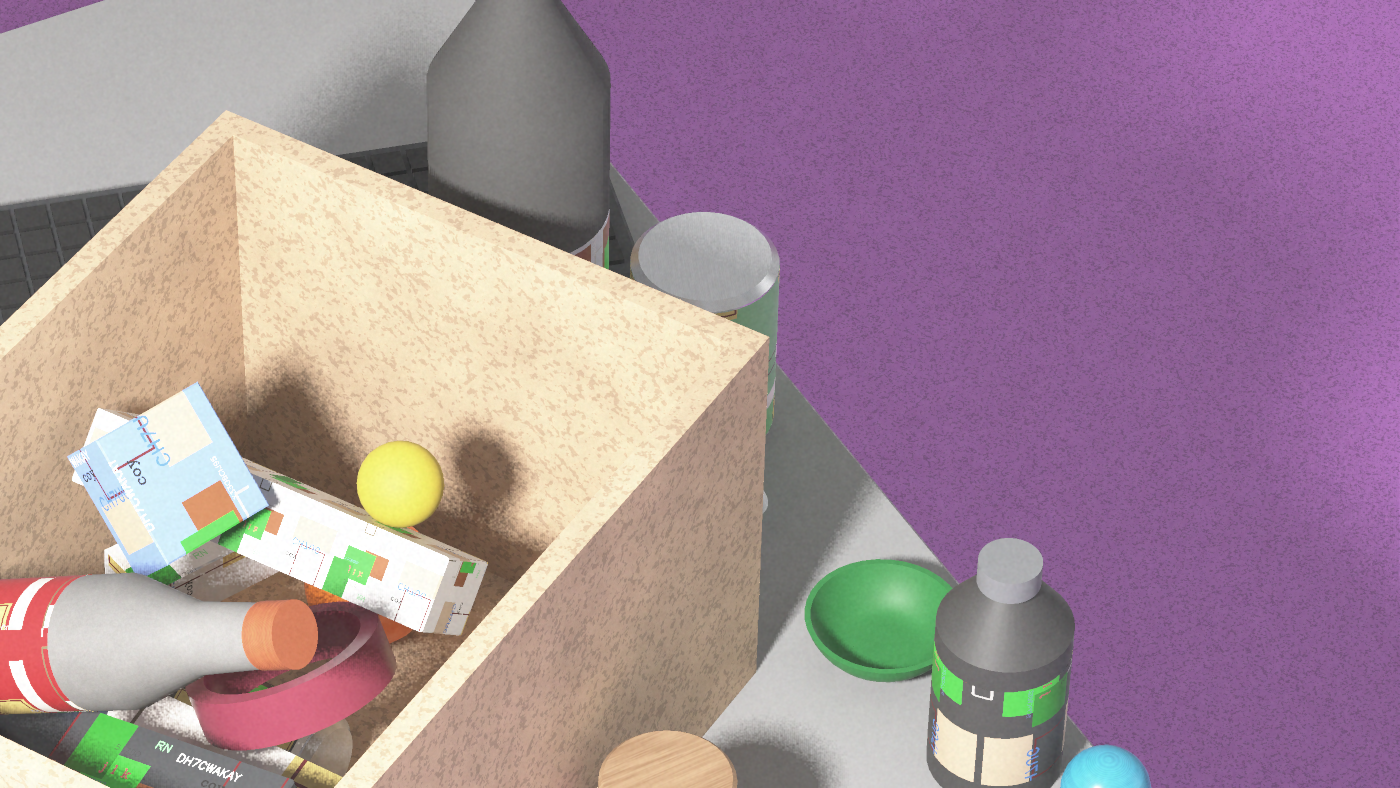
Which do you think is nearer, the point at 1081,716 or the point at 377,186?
the point at 377,186

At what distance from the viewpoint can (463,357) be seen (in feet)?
8.469

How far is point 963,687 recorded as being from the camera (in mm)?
2520

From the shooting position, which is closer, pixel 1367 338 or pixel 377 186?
pixel 377 186

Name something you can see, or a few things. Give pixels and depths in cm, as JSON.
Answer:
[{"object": "bowl", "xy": [876, 618], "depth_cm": 265.0}, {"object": "ball", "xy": [400, 484], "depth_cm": 246.0}]

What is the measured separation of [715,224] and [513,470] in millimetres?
178

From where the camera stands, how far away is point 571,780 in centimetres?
246.7

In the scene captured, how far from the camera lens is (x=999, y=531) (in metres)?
3.602

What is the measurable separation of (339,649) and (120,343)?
186 mm

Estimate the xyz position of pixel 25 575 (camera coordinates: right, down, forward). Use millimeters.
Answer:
(-317, 85, 2555)

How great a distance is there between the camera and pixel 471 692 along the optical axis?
7.630 ft

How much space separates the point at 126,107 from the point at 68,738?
2.025 feet

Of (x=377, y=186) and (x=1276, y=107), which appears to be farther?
(x=1276, y=107)

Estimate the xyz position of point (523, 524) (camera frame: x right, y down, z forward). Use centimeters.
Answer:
(-8.6, 6.3, 263.3)

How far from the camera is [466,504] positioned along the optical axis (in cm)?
264.7

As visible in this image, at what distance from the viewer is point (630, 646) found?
97.20 inches

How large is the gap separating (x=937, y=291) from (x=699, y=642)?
125.5 centimetres

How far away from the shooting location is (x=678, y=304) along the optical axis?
2492 millimetres
